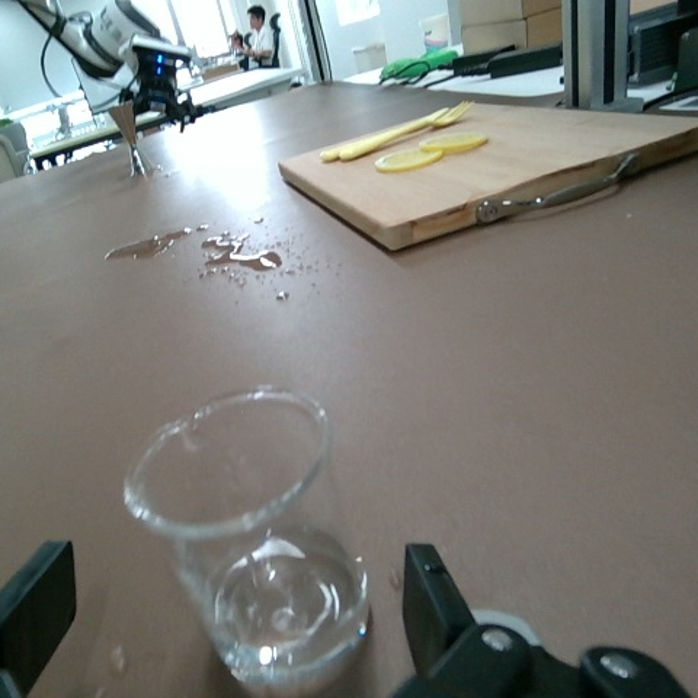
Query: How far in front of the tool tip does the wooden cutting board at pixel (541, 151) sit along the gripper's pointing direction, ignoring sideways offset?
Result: Still 27.0 cm.
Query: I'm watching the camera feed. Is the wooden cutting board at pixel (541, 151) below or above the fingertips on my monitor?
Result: In the picture, the wooden cutting board at pixel (541, 151) is above the fingertips.
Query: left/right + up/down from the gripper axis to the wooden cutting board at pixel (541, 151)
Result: The gripper should go 20.6 cm right and 17.7 cm up.
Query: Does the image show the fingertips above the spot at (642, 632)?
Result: Yes.
